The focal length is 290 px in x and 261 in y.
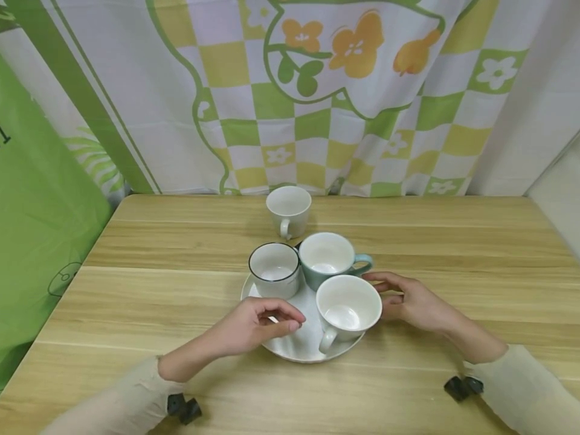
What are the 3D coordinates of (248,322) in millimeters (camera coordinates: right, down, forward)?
(-56, 155, 385)

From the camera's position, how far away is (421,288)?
454 mm

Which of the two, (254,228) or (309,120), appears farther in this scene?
(254,228)

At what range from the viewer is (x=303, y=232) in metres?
0.650

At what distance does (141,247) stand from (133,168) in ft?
0.713

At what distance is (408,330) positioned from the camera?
50.5 centimetres

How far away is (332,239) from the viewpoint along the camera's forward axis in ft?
1.615

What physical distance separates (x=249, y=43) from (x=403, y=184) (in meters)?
0.458

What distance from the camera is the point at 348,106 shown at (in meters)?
0.535

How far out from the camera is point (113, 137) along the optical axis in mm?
617

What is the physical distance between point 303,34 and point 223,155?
0.299 m

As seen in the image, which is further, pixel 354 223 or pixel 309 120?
pixel 354 223

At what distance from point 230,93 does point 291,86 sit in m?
0.111

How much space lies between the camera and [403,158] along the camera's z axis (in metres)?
0.619

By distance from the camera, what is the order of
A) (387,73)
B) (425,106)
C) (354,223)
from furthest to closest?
(354,223) → (425,106) → (387,73)

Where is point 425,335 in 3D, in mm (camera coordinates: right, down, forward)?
(226, 218, 498)

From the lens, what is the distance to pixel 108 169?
72.9 centimetres

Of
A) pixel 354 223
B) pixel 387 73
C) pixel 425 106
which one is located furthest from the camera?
pixel 354 223

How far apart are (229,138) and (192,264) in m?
0.303

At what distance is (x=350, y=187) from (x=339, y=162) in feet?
0.279

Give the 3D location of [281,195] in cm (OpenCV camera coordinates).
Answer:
(-1.9, -5.2, 61.4)

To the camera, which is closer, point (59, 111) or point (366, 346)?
point (366, 346)

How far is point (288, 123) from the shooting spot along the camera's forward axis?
0.564 metres
